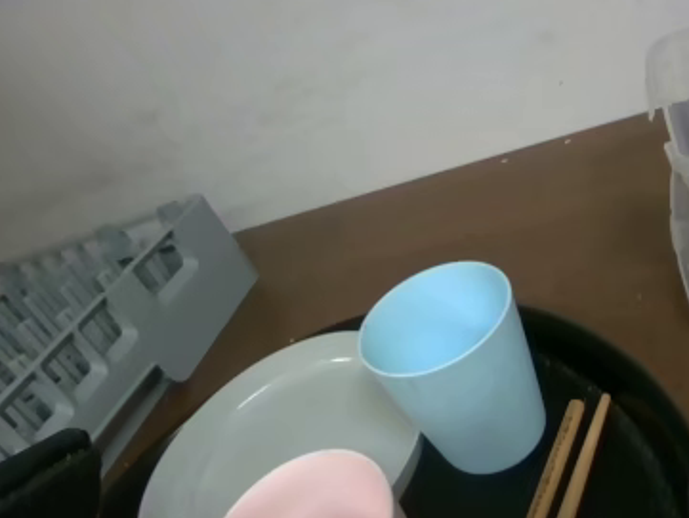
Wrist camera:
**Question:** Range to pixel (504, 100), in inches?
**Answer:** About 23.1 in

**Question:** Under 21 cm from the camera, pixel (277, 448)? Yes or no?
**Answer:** No

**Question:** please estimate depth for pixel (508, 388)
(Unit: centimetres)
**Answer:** About 27.2 cm

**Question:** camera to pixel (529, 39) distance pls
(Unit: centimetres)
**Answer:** About 54.6 cm

